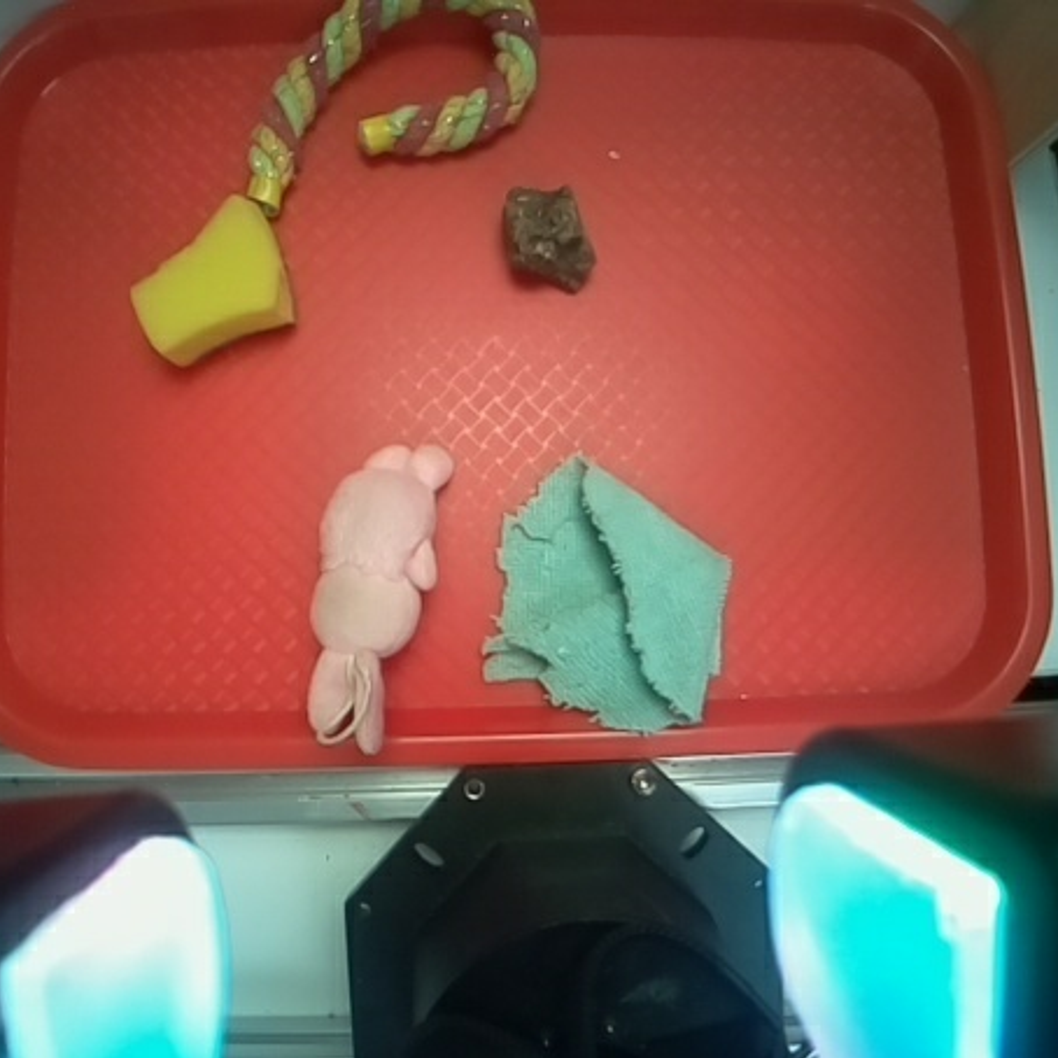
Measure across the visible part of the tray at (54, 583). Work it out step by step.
Physical span: about 23.6 cm
Opposite edges: (495, 143), (495, 758)
Span in the image = 758 - 143 = 615 px
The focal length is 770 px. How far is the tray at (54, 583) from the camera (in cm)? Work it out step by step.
Depth = focal length * physical span / span in the image = 770 * 23.6 / 615 = 29.5 cm
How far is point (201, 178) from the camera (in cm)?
29.2
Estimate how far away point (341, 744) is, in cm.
26.9
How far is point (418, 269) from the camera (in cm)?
29.2
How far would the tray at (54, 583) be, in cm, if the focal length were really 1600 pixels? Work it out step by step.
Depth = focal length * physical span / span in the image = 1600 * 23.6 / 615 = 61.4 cm
